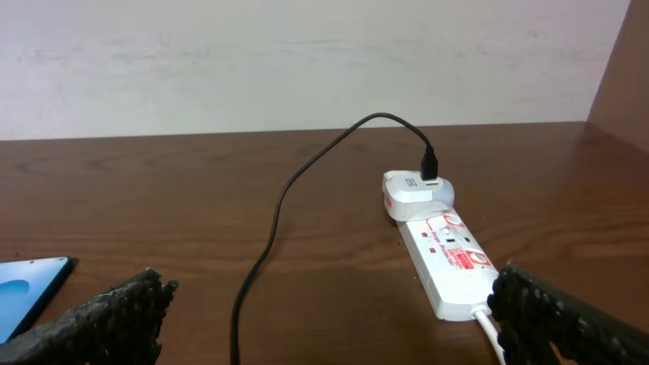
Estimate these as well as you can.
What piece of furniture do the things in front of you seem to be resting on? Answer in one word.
Table
How far must the end effector move forward until its tips are level with the strip at (445, 258)? Give it in inches. No need to be exact.
about 7 inches
Left or right: which way must the jaws travel to line up with the strip at (445, 258)?
right
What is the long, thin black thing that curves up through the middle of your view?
It is a cable, with one end plugged into a white adapter.
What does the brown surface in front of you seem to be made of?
It seems to be made of wood.
